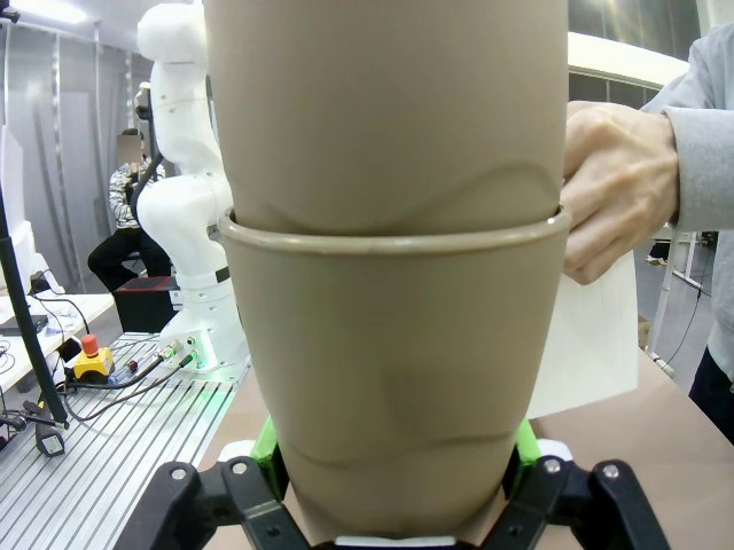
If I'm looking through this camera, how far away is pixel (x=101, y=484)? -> 499 mm
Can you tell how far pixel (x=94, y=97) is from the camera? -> 3213 mm
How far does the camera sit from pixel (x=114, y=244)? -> 2992 mm
